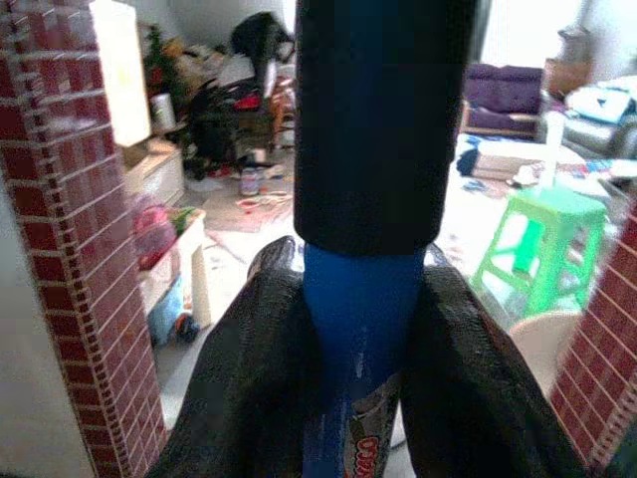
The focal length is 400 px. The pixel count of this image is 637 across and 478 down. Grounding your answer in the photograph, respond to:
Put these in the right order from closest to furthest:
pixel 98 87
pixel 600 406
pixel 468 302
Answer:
1. pixel 468 302
2. pixel 98 87
3. pixel 600 406

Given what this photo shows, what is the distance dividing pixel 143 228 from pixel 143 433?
1.434ft

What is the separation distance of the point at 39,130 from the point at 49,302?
257 millimetres

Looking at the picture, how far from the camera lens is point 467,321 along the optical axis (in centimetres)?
6.5

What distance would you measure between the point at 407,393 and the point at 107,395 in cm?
76.4

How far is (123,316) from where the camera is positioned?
2.361 ft

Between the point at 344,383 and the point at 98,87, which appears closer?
the point at 344,383

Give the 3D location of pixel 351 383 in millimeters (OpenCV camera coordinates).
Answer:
(6, 27, 71)

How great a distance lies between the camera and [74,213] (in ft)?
1.84

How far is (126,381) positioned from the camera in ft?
2.45

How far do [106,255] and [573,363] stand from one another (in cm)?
89.4

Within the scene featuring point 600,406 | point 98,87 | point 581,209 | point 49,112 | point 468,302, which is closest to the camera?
point 468,302

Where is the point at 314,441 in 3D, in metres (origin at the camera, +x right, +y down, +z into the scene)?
(-0.001, 0.043, 0.083)

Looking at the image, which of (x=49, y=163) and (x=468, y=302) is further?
(x=49, y=163)

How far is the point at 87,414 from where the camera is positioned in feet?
2.30

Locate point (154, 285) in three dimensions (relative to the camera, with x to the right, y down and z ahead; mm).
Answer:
(-376, 119, 929)

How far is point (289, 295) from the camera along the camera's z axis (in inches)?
2.66

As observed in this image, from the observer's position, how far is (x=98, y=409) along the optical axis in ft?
2.27

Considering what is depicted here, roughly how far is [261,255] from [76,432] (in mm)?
858

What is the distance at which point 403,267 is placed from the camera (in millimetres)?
62

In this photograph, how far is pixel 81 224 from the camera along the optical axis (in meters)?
0.58
